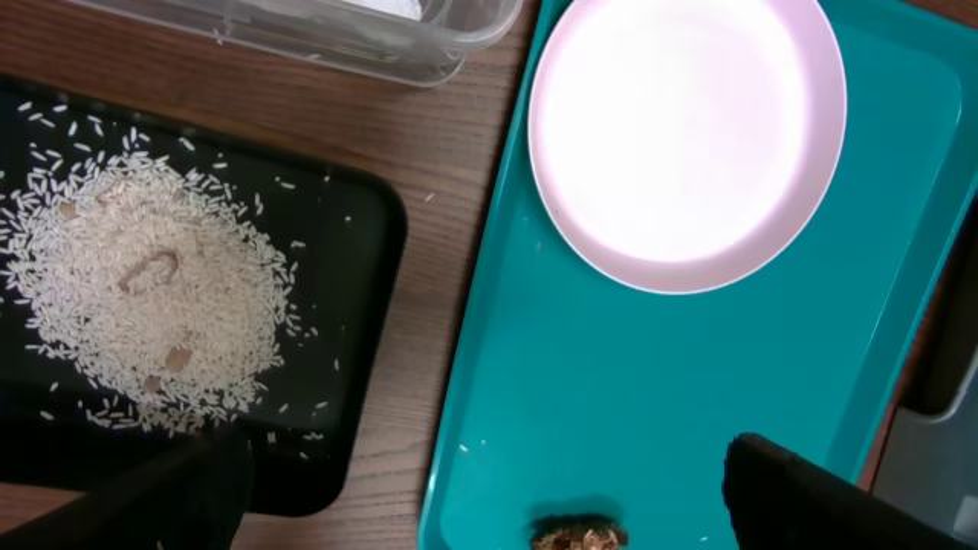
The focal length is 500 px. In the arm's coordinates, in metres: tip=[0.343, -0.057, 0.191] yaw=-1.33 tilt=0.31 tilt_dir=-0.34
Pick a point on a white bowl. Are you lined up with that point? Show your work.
White bowl: pixel (688, 100)
Where the gripper would land: (429, 268)
Gap right in the picture ≈ 0.148 m
Gap up in the picture ≈ 0.096 m
Picture right, in the arm's axes = (cos(yaw), sin(yaw)) = (cos(-1.33), sin(-1.33)) = (0.238, -0.971)
Picture up, in the arm's axes = (-sin(yaw), cos(yaw)) = (0.971, 0.238)
Move = gap right · picture right + gap up · picture up = 0.148 · (0.238, -0.971) + 0.096 · (0.971, 0.238) = (0.128, -0.121) m
New position = tip + move = (0.343, -0.057) + (0.128, -0.121) = (0.471, -0.178) m
Length of the move = √(0.128² + (-0.121)²) = 0.176 m
Lined up (within 0.02 m)? 0.176 ≥ 0.02, so no
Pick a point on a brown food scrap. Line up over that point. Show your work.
Brown food scrap: pixel (178, 358)
Where the gripper would land: (429, 268)
Gap right in the picture ≈ -0.138 m
Gap up in the picture ≈ -0.045 m
Picture right, in the arm's axes = (cos(yaw), sin(yaw)) = (cos(-1.33), sin(-1.33)) = (0.238, -0.971)
Picture up, in the arm's axes = (-sin(yaw), cos(yaw)) = (0.971, 0.238)
Move = gap right · picture right + gap up · picture up = -0.138 · (0.238, -0.971) + (-0.045) · (0.971, 0.238) = (-0.077, 0.123) m
New position = tip + move = (0.343, -0.057) + (-0.077, 0.123) = (0.266, 0.066) m
Length of the move = √((-0.077)² + 0.123²) = 0.145 m
Already lined up (within 0.02 m)? 0.145 ≥ 0.02, so no
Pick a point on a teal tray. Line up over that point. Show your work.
Teal tray: pixel (613, 379)
Where the gripper would land: (429, 268)
Gap right in the picture ≈ 0.116 m
Gap up in the picture ≈ -0.076 m
Picture right, in the arm's axes = (cos(yaw), sin(yaw)) = (cos(-1.33), sin(-1.33)) = (0.238, -0.971)
Picture up, in the arm's axes = (-sin(yaw), cos(yaw)) = (0.971, 0.238)
Move = gap right · picture right + gap up · picture up = 0.116 · (0.238, -0.971) + (-0.076) · (0.971, 0.238) = (-0.046, -0.131) m
New position = tip + move = (0.343, -0.057) + (-0.046, -0.131) = (0.297, -0.188) m
Length of the move = √((-0.046)² + (-0.131)²) = 0.139 m
Already lined up (within 0.02 m)? 0.139 ≥ 0.02, so no
